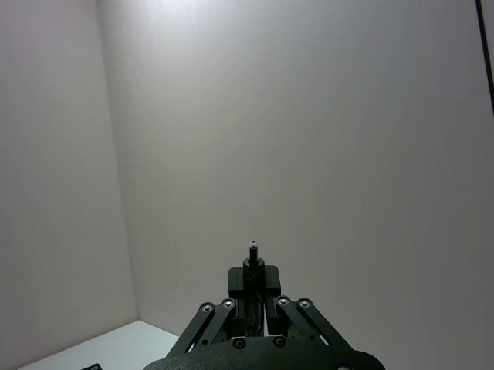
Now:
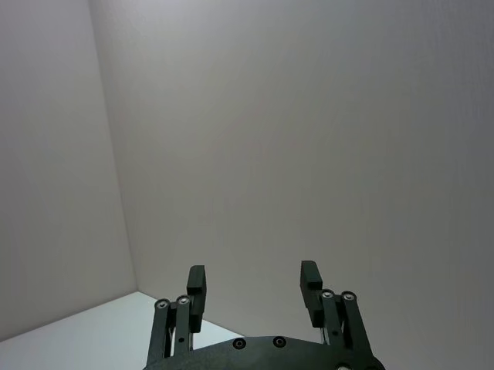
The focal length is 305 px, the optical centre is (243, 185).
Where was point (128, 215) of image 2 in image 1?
[131, 249]
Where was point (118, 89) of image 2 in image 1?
[127, 137]
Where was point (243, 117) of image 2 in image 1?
[241, 177]
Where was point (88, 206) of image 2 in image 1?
[97, 242]
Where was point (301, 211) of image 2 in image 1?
[289, 257]
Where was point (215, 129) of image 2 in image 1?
[217, 183]
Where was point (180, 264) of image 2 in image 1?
[181, 296]
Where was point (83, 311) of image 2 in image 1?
[88, 339]
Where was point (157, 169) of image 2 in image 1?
[162, 211]
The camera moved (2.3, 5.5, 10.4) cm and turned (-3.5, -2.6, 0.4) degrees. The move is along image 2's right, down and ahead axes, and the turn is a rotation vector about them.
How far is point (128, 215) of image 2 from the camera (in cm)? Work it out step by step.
Same point in image 1: (131, 249)
Lens distortion: small
With the camera's turn undone = (131, 249) rotated by (3.5, 2.6, -0.4) degrees = (148, 230)
Shift in x = 148 - 128 = 20 px
Pixels from centre = 148 - 243 = -95 px
Depth = (focal length * move right - pixels from centre * move ahead) / shift = (305 * 2.3 - (-95) * 10.4) / 20 = (701.5 - (-988)) / 20 = 1689.5 / 20 = 84.5 cm
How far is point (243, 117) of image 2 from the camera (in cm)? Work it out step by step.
Same point in image 1: (241, 177)
Lens distortion: small
With the camera's turn undone = (241, 177) rotated by (3.5, 2.6, -0.4) degrees = (255, 158)
Shift in y = 158 - 117 = 41 px
Pixels from centre = 158 - 185 = -27 px
Depth = (focal length * move down - pixels from centre * move ahead) / shift = (305 * 5.5 - (-27) * 10.4) / 41 = (1677.5 - (-280.8)) / 41 = 1958.3 / 41 = 47.8 cm
